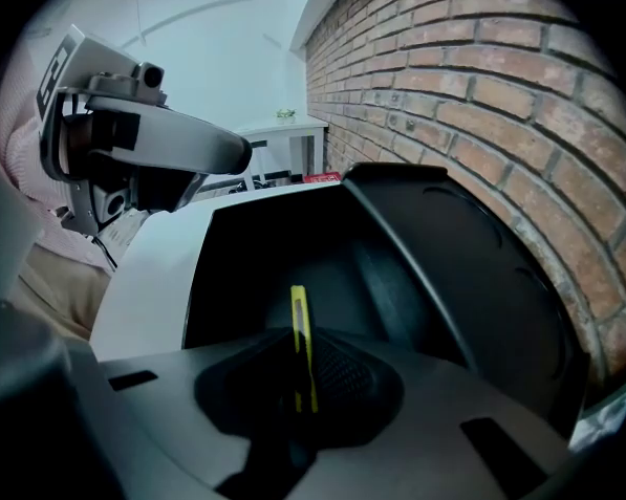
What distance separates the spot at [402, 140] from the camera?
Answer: The camera depth at the spot at [402, 140] is 0.338 m.
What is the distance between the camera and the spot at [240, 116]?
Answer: The spot at [240, 116] appears at a camera distance of 1.225 m.
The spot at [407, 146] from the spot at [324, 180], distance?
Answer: The spot at [324, 180] lies at a distance from the spot at [407, 146] of about 0.449 m.
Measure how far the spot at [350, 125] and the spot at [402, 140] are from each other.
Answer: The distance separating the spot at [350, 125] and the spot at [402, 140] is roughly 0.350 m.
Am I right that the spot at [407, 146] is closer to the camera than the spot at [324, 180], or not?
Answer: yes
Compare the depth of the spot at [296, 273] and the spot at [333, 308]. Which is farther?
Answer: In terms of distance to the camera, between the spot at [296, 273] and the spot at [333, 308] the larger belongs to the spot at [296, 273].
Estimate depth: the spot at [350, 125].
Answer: The spot at [350, 125] lies at roughly 0.571 m from the camera.
